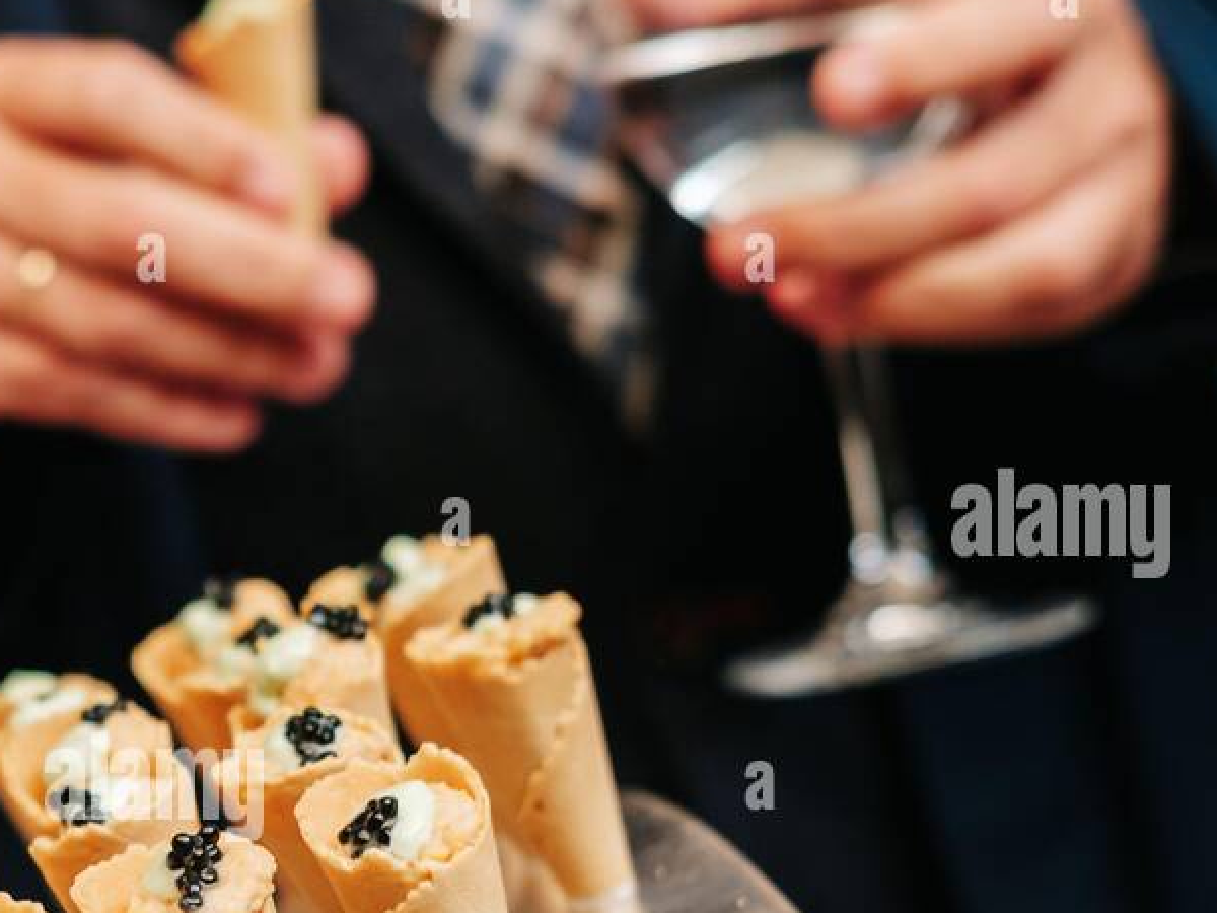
1. What depth does the camera see the glass stem at?
about 683 millimetres
2. Range to point x=978, y=863?
about 717 millimetres
3. Where along the depth axis is point x=1063, y=573, counting from the camera?
about 758 millimetres
